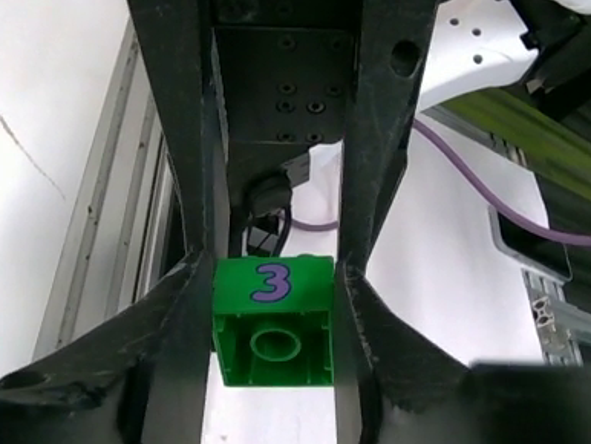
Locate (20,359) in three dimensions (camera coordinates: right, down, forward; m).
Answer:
(-0.185, 0.092, 0.404)

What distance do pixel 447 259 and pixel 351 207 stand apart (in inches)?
23.38

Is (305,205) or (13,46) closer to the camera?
(13,46)

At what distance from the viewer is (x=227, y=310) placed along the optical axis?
0.489 ft

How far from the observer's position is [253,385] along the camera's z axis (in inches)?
6.56

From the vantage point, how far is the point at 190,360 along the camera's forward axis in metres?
0.116

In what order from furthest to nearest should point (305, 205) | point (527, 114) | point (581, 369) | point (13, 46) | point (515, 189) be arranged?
point (527, 114), point (515, 189), point (305, 205), point (13, 46), point (581, 369)

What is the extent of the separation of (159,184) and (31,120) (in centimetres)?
12.0

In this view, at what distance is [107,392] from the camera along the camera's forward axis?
0.226 ft

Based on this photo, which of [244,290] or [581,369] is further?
[244,290]

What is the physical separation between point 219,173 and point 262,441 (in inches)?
13.95

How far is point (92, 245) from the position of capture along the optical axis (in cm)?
48.3

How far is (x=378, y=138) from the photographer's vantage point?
0.151 metres

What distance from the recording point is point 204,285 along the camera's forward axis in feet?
0.433

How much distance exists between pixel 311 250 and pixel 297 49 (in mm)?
434

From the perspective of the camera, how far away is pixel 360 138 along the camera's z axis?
151 millimetres

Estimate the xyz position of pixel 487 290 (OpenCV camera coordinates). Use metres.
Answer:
(0.235, 0.083, 0.737)

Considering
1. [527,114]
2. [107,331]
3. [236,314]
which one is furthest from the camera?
[527,114]

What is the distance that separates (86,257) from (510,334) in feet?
1.641

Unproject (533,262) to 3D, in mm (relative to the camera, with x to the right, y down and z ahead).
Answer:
(325, 55, 819)

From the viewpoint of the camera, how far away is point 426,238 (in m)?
0.719

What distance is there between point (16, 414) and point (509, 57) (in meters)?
0.452

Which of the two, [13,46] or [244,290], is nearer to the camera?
[244,290]
